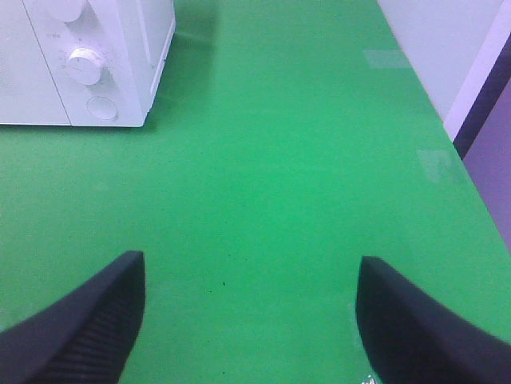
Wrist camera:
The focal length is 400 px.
> How far sideways must you move the gripper to be aligned with the small round button at (68, 11) (inches)?
left by 6.8
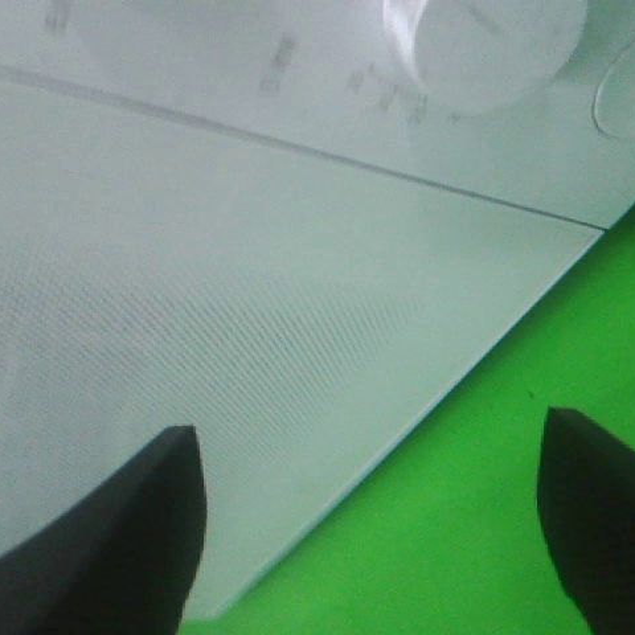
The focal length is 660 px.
> How far sideways must you move the gripper to be aligned with the round button at (476, 56) (inches)?
right by 0.9
